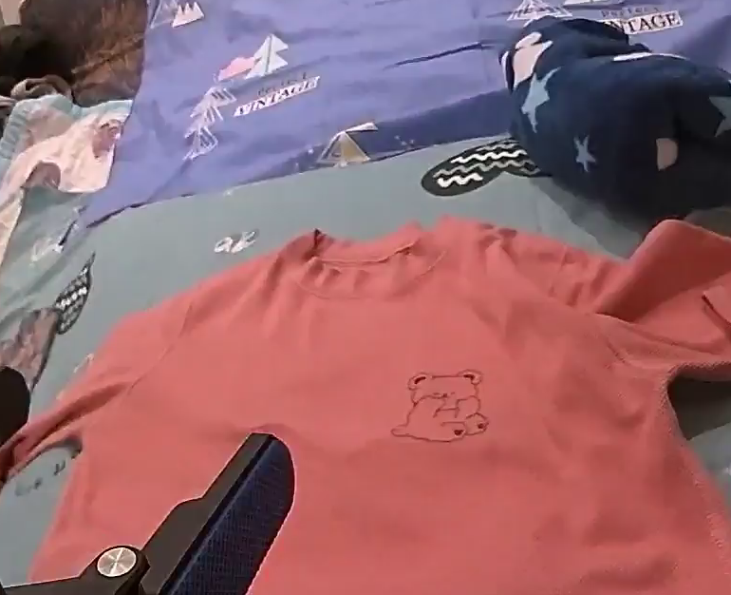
straight-line distance pixel (262, 491) to the rolled navy star blanket at (665, 132) (cm): 35.1
pixel (581, 433) or the rolled navy star blanket at (665, 132) farther away: rolled navy star blanket at (665, 132)
pixel (392, 436) z distance from camera (cm): 29.6
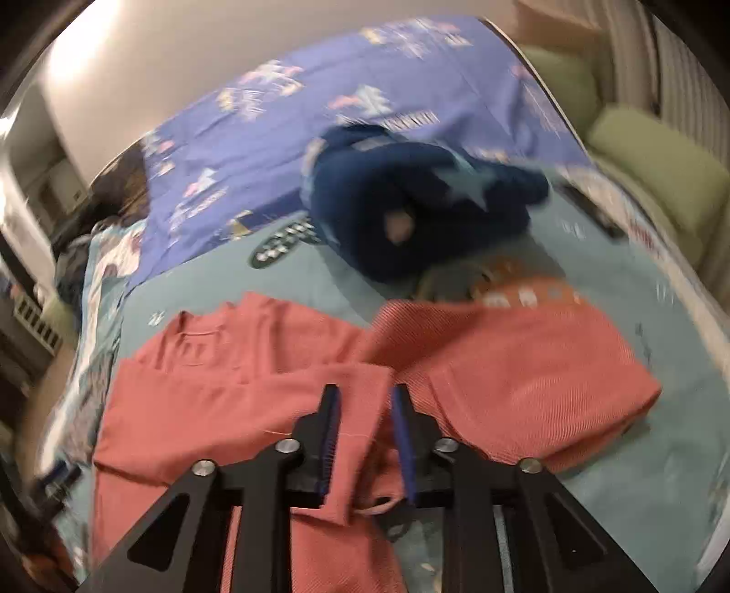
straight-line distance the coral sweater at (255, 405) to pixel (533, 116) (cm): 91.7
pixel (533, 116) or the coral sweater at (255, 405) farther away: pixel (533, 116)
the sleeve at (524, 379) z distance from camera (cm): 15.6
